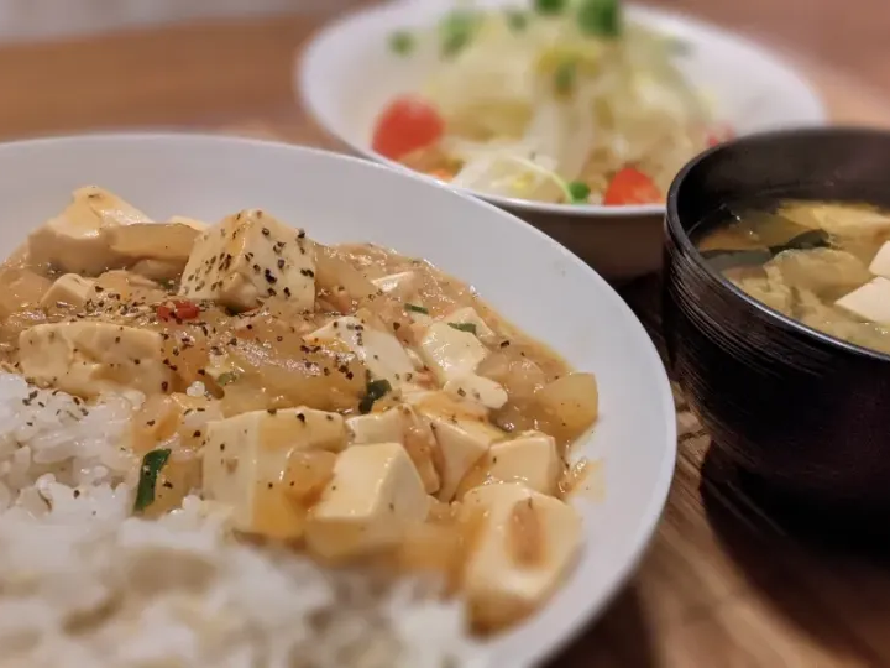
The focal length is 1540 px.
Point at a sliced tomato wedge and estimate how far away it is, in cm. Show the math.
Pixel: (407, 128)
Edge pixels: (373, 145), (438, 111)
Size in pixels = √((438 − 373)² + (145 − 111)²) = 73 px
Actual size ≈ 2.3 cm
Depth = focal length × actual size / size in pixels = 1540 × 2.3 / 73 = 48.5 cm
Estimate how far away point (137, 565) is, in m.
0.30
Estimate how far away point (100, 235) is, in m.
0.37
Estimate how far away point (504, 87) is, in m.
0.51
